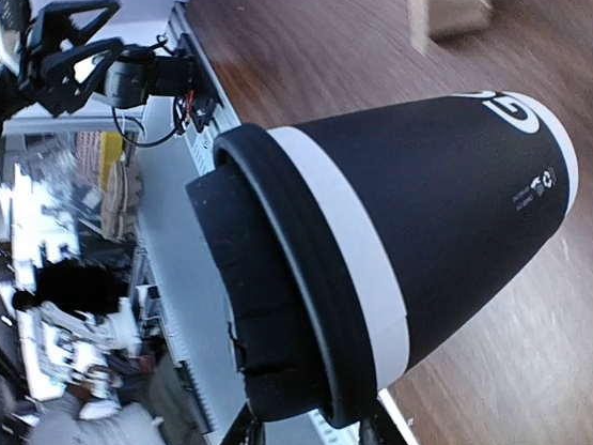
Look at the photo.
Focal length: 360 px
Seen from the camera, the surface at x=355, y=318 lies at a depth of 6.1 cm.
Seen from the camera, the surface at x=513, y=388 lies at a depth of 19.2 cm.
Seen from the camera, the surface at x=124, y=282 lies at a depth of 266.5 cm.
